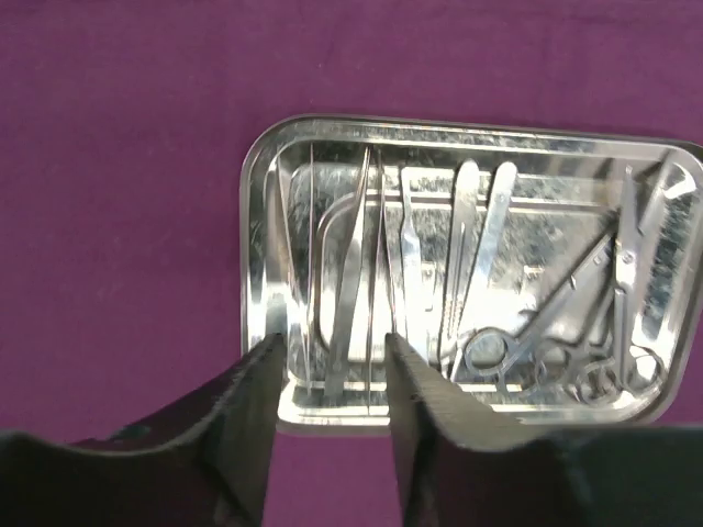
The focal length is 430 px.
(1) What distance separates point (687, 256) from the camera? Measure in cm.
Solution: 22.7cm
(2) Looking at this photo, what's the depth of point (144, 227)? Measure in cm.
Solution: 20.7cm
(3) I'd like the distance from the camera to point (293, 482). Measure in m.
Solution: 0.247m
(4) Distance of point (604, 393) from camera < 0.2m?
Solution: No
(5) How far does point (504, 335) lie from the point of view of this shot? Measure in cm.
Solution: 23.2cm
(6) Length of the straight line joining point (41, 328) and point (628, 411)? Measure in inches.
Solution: 12.9in
